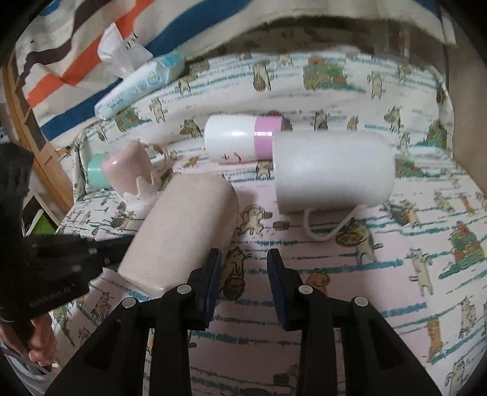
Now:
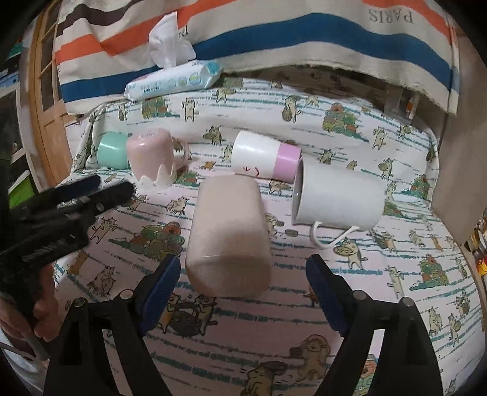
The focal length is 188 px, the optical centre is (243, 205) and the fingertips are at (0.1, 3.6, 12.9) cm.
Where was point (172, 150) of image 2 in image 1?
[148, 159]
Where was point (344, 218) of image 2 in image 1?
[341, 197]
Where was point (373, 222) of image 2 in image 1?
[382, 194]
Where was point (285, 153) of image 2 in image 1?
[263, 128]
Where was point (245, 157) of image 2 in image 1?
[219, 144]
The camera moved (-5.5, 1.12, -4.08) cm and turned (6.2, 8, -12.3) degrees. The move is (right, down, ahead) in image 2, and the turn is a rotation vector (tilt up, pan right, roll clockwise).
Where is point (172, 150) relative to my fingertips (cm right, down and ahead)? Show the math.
Same point in image 1: (148, 159)
Lens distortion: too large to triangulate
Estimated depth ≈ 29.9 cm
Right of the camera ≈ -12.3 cm
Down from the camera ≈ -9.5 cm
Offset = (right, down, depth) - fingertips = (-12.3, -9.5, 29.9) - (0.1, 3.6, 12.9) = (-12.4, -13.1, 17.0) cm
Between the fingers? no
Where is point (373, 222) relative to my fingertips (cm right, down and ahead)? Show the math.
Same point in image 1: (382, 194)
Lens distortion: too large to triangulate
Estimated depth ≈ 19.2 cm
Right of the camera ≈ 16.2 cm
Down from the camera ≈ 2.1 cm
Offset = (right, down, depth) - fingertips = (16.2, 2.1, 19.2) - (0.1, 3.6, 12.9) = (16.1, -1.5, 6.3) cm
Between the fingers? no
